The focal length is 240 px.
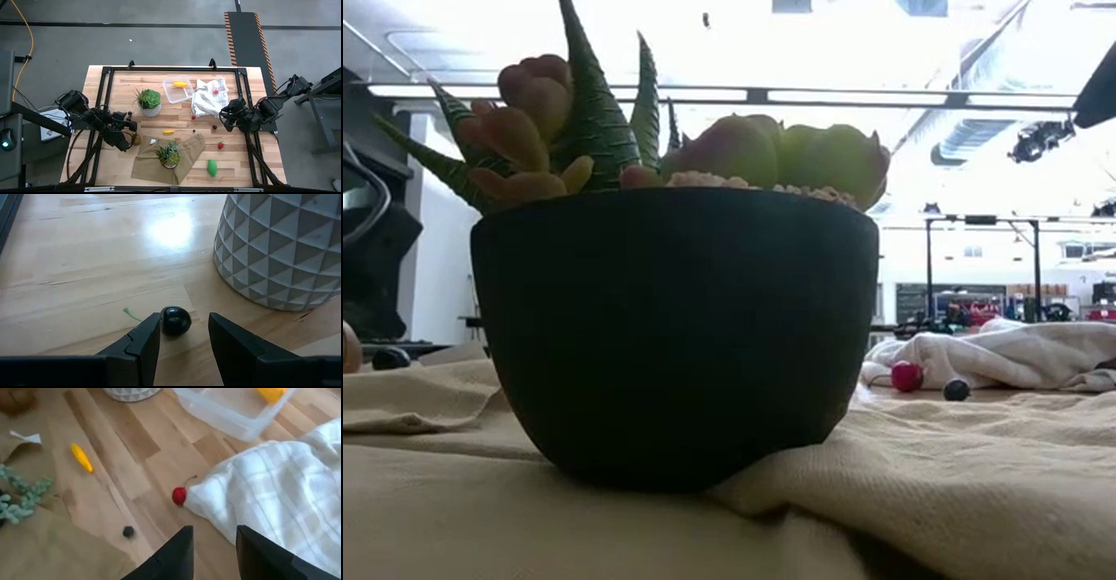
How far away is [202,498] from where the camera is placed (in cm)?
28.7

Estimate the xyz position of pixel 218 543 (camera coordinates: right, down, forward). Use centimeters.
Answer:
(6.1, 7.6, 30.1)

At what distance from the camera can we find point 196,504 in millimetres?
293

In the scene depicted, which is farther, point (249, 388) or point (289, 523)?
point (249, 388)

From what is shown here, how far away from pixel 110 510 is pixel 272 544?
0.948 ft

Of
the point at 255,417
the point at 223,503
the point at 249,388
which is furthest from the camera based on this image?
the point at 249,388

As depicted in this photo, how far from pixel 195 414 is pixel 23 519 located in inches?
11.34

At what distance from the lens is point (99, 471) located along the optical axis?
0.38 metres

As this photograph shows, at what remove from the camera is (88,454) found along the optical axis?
0.40 metres

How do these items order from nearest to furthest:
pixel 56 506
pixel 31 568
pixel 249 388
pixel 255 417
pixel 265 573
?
pixel 265 573 < pixel 31 568 < pixel 56 506 < pixel 255 417 < pixel 249 388

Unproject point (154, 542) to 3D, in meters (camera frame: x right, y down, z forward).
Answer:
(-0.020, 0.075, 0.312)

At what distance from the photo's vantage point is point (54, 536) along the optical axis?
1.083ft

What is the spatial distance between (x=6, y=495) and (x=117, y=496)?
0.428ft

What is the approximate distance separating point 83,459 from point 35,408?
0.571 feet

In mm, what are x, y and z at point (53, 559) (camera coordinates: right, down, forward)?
(-147, 96, 316)

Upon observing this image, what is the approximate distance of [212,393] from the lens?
1.376 feet

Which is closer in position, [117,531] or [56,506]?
[117,531]

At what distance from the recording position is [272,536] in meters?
0.24

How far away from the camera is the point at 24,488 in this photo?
0.36 metres

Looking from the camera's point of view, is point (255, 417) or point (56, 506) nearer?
point (56, 506)

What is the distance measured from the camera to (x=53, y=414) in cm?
45.3

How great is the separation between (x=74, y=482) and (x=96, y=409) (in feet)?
0.48

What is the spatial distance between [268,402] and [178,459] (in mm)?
181
